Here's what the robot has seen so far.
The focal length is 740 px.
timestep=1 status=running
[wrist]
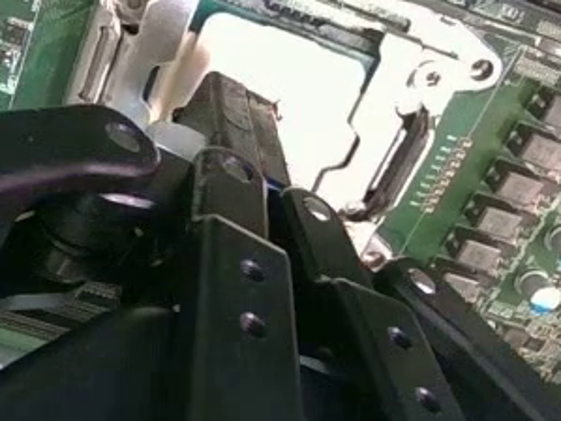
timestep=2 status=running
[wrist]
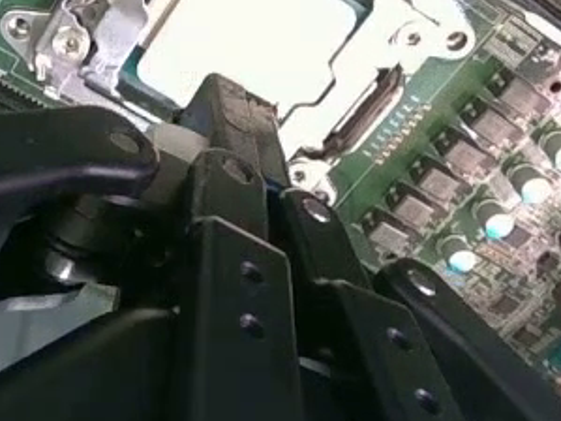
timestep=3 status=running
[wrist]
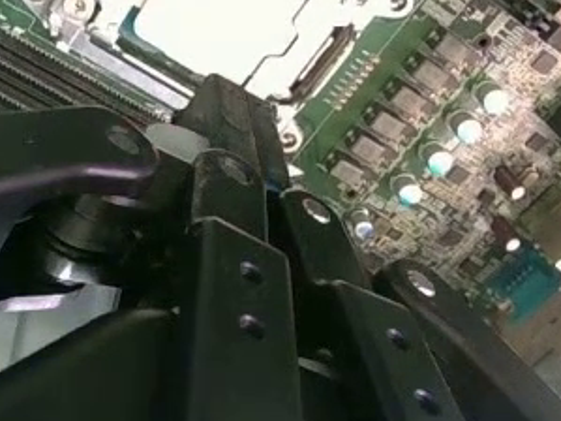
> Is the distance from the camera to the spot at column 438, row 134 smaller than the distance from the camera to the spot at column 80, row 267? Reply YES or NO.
NO.
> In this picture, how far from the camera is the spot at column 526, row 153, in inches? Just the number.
10.7
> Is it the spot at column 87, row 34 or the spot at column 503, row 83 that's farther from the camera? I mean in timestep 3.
spot at column 503, row 83
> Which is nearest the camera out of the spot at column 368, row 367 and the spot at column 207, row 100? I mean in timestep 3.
spot at column 368, row 367
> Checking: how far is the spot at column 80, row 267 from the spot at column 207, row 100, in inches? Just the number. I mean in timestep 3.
2.2
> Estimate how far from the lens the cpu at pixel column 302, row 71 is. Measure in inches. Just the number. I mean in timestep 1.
6.6
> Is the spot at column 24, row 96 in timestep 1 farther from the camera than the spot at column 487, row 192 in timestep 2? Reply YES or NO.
NO.
